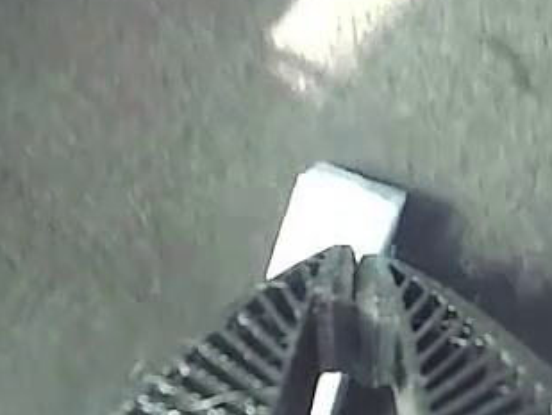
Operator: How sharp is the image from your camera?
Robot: Fairly blurry and grainy.
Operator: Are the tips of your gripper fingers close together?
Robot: Yes, they are.
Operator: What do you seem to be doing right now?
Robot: You seem to be reaching for or handling a white, block-like object with your gripper.
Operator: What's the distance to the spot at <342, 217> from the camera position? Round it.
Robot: Approx. 0.14 m
